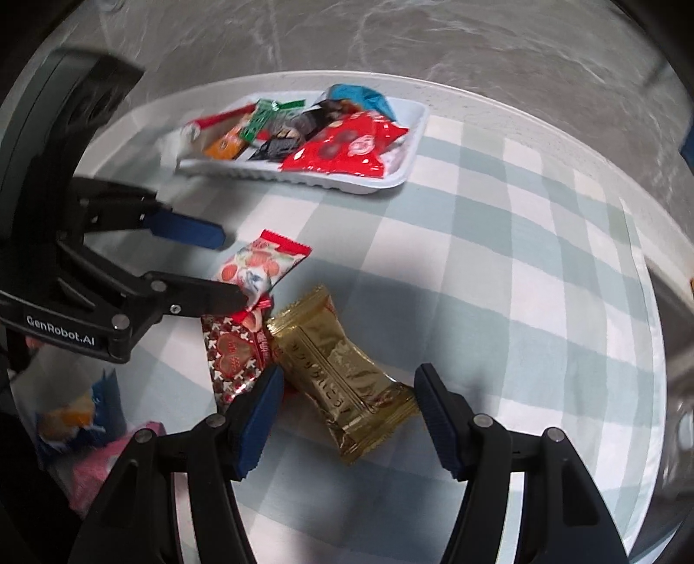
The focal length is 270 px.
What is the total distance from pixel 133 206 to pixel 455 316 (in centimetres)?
21.8

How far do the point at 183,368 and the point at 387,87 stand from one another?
1.226ft

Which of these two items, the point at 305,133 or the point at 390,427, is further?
the point at 305,133

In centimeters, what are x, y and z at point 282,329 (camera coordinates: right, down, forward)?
(-3.6, 1.6, 14.0)

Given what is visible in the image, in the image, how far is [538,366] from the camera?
0.137 metres

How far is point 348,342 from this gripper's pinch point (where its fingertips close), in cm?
1.5

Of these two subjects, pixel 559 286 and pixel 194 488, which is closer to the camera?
pixel 194 488

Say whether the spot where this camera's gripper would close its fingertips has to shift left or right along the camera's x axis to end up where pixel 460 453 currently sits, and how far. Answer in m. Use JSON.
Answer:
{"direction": "right", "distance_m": 0.033}

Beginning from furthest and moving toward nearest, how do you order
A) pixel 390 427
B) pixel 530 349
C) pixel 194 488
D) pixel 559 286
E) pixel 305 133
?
pixel 305 133
pixel 559 286
pixel 530 349
pixel 390 427
pixel 194 488

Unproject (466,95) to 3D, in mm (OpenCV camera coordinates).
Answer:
(147, -252, 231)

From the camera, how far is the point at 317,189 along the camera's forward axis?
21.6 cm

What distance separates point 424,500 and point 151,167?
0.478m

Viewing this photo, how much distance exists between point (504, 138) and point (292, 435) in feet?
1.257

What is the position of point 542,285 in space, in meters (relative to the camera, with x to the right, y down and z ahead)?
(0.151, -0.011, 0.166)

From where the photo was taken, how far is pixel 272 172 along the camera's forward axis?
0.206 meters

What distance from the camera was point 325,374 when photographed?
124 millimetres

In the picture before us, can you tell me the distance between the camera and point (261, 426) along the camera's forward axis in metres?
0.087

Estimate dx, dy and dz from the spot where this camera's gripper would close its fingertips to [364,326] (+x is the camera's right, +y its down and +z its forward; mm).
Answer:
(8, -20, 27)

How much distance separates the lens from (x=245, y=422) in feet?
0.254

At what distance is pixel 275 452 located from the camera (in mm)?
123

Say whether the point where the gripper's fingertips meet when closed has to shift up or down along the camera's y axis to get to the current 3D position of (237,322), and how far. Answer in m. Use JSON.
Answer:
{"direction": "up", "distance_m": 0.023}

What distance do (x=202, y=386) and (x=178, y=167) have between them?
22.6 centimetres

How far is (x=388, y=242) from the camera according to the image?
18.6 centimetres

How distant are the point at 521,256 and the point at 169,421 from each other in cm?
28.2

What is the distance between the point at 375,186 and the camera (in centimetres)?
17.5

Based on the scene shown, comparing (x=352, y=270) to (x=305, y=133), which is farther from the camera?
(x=305, y=133)

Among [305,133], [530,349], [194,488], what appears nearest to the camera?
[194,488]
